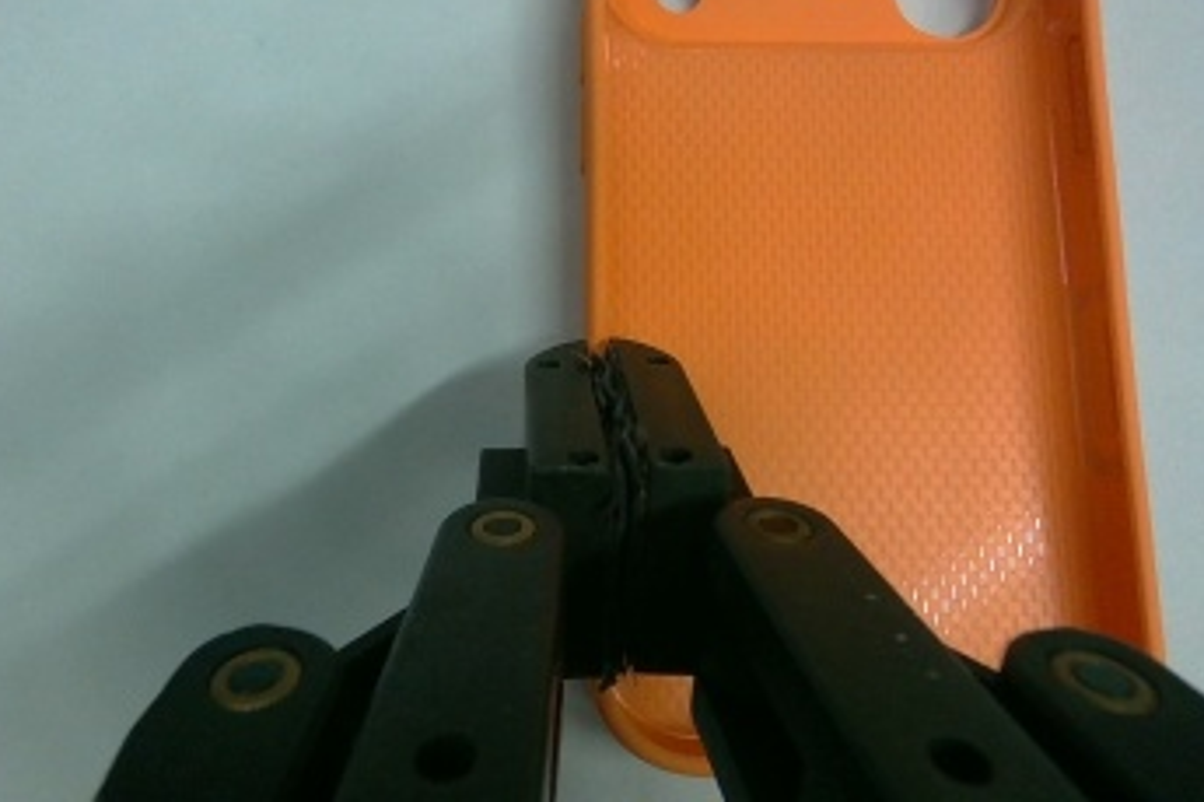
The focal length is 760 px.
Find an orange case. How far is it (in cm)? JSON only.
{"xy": [852, 201], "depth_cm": 10.3}
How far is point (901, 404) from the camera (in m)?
0.099
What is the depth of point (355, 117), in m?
0.122
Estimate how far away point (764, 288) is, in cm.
10.1
